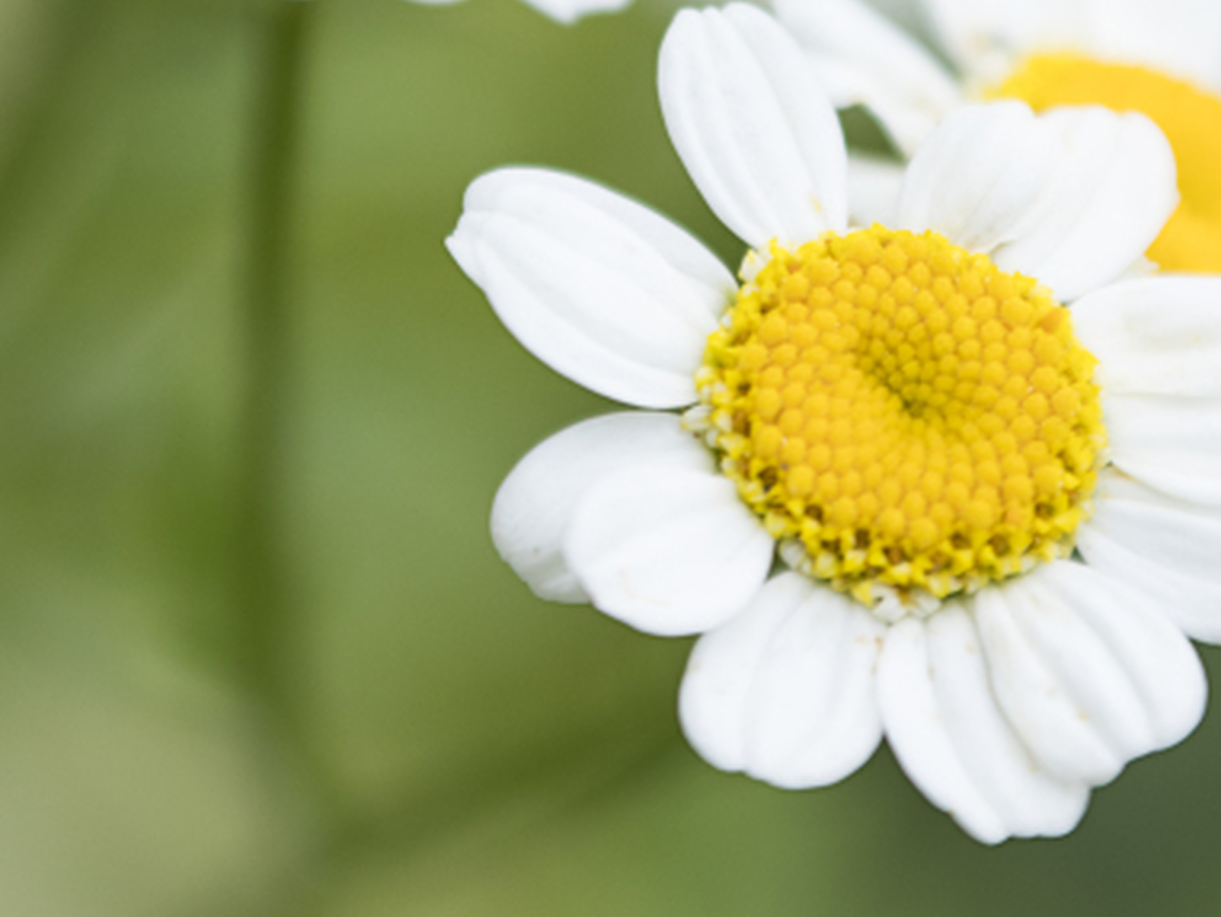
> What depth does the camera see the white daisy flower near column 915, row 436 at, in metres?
0.067
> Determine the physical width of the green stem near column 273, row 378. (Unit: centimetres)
0.1
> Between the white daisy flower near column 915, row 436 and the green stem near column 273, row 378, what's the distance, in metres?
0.018
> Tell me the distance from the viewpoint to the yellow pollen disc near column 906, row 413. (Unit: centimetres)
6.8
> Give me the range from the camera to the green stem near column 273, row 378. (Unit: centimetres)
7.9
